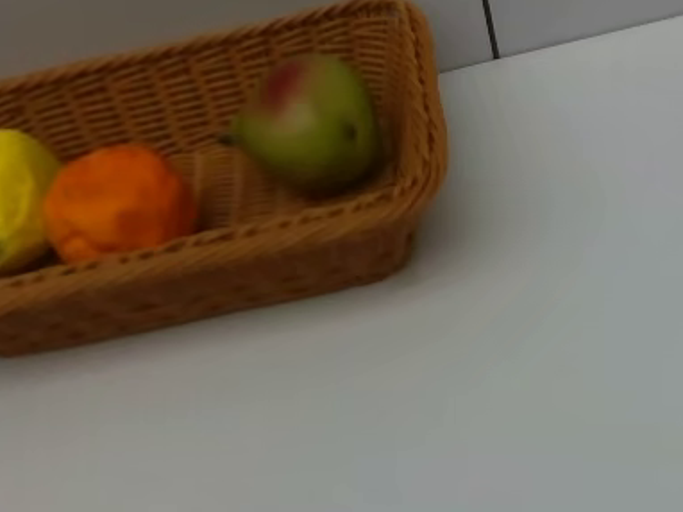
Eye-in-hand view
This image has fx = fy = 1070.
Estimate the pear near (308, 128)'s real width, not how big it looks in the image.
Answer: Roughly 0.069 m
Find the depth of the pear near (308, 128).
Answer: Roughly 0.547 m
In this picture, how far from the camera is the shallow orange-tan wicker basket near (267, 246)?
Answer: Roughly 0.494 m
